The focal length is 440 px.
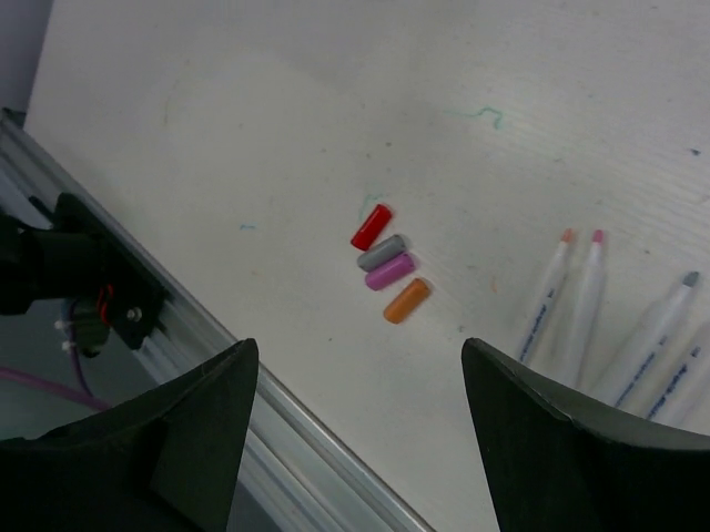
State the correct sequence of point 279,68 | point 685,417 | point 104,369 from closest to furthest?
point 685,417 → point 279,68 → point 104,369

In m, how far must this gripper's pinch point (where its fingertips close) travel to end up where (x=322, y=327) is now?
0.159

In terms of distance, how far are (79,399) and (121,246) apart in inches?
7.50

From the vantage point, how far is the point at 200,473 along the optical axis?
91 millimetres

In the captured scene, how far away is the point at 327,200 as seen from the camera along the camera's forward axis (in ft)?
0.984

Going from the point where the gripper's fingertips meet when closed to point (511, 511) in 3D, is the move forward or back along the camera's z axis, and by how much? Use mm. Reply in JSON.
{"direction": "back", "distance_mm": 51}

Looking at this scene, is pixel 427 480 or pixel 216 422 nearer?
pixel 216 422

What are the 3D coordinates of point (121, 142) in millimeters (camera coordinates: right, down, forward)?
(-239, -129, 426)

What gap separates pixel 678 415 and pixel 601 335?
47 mm

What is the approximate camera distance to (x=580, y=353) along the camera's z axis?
0.220 meters

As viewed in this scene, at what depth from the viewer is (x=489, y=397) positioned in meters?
0.113

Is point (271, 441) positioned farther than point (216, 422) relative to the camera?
Yes

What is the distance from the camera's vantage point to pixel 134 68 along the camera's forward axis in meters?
0.412

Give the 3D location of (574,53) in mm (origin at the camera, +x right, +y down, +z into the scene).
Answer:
(107, -112, 219)

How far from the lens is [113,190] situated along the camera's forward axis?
43.6 centimetres

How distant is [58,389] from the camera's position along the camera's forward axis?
495 mm

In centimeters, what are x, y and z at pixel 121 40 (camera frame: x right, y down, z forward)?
(-23.8, -22.8, 42.2)

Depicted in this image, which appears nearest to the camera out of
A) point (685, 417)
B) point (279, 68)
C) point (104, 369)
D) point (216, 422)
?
point (216, 422)

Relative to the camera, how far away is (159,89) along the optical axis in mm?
394

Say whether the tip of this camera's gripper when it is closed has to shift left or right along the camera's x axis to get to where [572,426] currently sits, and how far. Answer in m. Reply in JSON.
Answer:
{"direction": "right", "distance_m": 0.036}

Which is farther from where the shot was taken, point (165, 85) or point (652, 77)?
point (165, 85)

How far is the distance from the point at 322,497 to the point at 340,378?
0.287 ft

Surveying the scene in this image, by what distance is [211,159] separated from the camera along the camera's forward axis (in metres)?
0.359

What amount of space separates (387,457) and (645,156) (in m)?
0.223

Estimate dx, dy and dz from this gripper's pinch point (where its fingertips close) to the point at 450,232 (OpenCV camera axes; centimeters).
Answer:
(5.2, -4.2, 10.6)

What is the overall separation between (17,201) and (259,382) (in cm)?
44.0

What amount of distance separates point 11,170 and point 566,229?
25.33 inches
